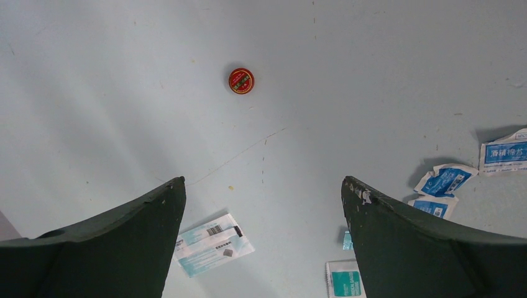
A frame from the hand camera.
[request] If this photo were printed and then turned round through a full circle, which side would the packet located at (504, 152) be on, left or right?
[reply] right
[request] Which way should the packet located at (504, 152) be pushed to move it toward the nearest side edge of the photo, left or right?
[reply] right
